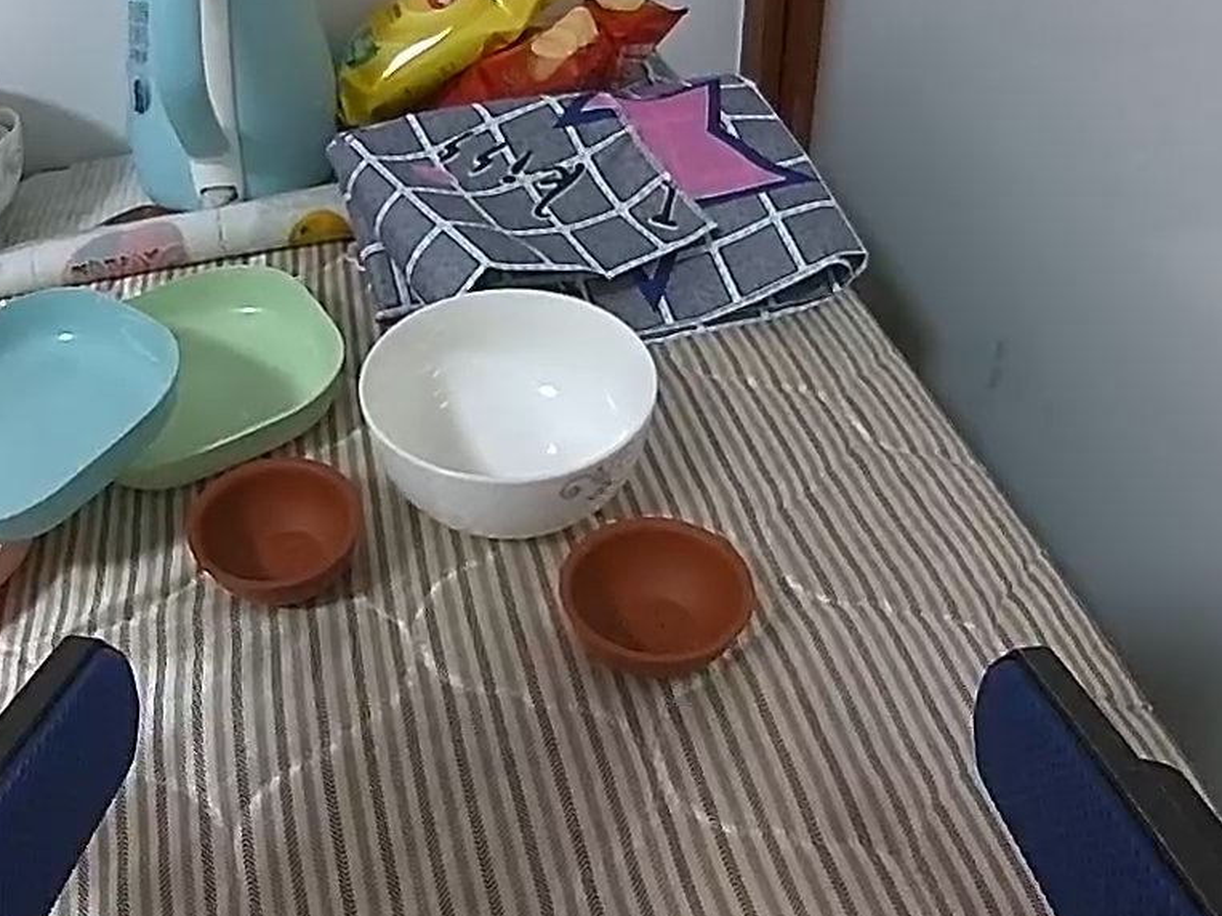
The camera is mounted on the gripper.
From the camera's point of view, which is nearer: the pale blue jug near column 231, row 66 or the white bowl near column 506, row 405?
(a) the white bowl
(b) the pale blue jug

(a) the white bowl

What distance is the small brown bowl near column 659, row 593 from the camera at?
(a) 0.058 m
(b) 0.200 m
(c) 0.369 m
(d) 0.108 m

(c) 0.369 m

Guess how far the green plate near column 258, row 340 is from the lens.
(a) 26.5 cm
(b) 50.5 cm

(b) 50.5 cm

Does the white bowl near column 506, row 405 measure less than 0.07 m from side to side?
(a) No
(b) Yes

(a) No

